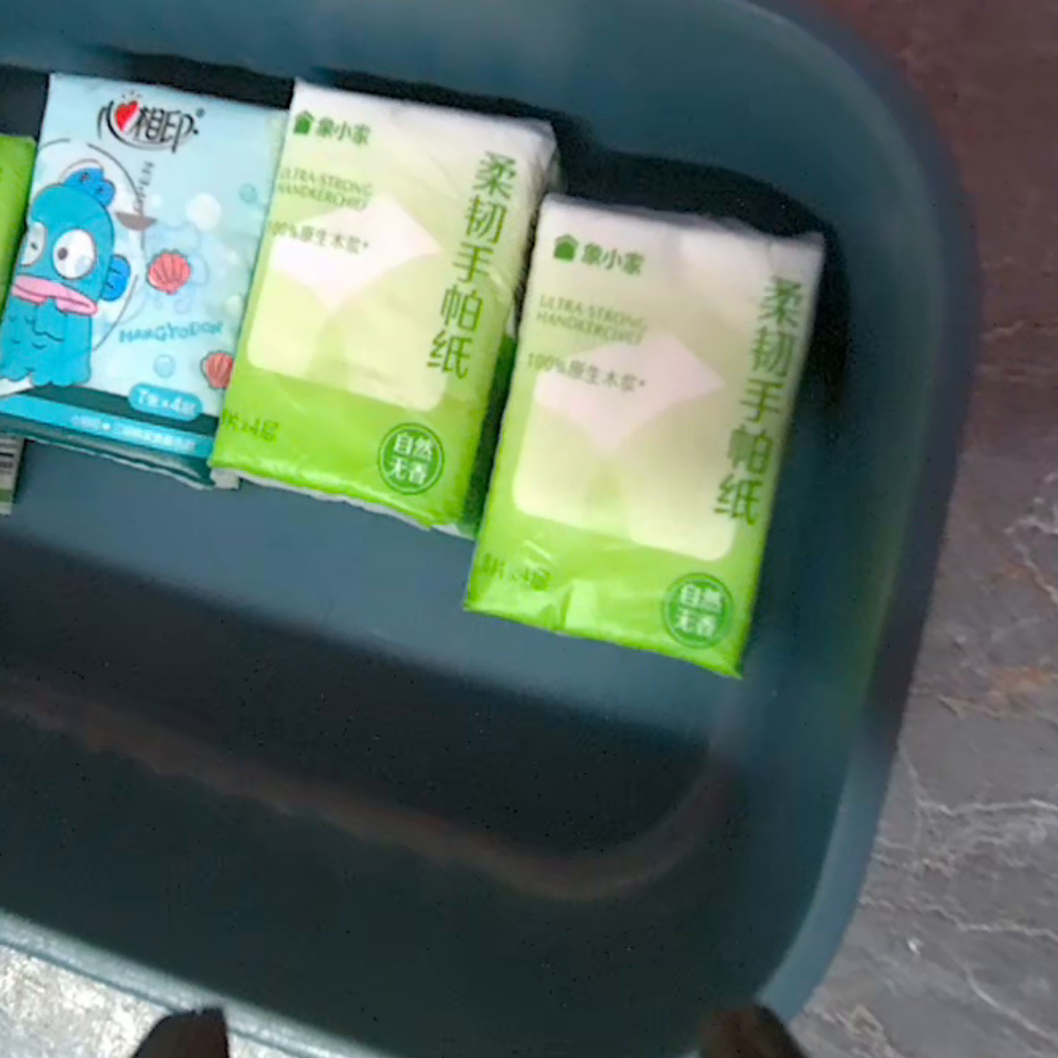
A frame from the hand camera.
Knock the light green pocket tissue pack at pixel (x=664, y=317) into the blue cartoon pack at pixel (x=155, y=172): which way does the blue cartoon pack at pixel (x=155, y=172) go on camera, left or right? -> Left
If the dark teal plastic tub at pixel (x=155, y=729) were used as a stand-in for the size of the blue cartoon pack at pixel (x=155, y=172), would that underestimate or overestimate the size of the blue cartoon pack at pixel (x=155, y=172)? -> Overestimate
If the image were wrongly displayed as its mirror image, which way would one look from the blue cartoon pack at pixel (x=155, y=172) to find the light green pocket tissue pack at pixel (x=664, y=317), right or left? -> Left
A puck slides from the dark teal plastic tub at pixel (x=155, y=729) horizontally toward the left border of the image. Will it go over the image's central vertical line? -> No
